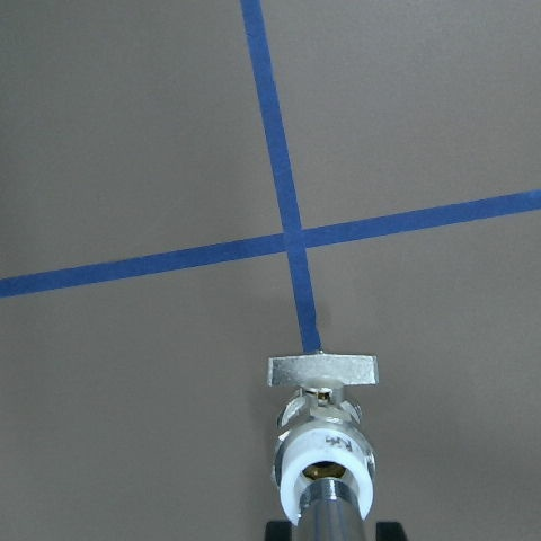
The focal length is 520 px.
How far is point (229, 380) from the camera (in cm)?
27.6
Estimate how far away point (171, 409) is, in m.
0.279
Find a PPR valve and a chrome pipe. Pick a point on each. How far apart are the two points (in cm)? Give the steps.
PPR valve: at (322, 442), depth ~ 18.8 cm
Chrome pipe: at (327, 514), depth ~ 15.8 cm
Difference in the image plane ~ 1.2 cm
Depth difference = 18.8 - 15.8 = 3.0 cm
Straight-line distance = sqrt(difference in the image plane**2 + depth difference**2) = sqrt(1.2**2 + 3.0**2) = 3.2 cm
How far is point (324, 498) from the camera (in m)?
0.167
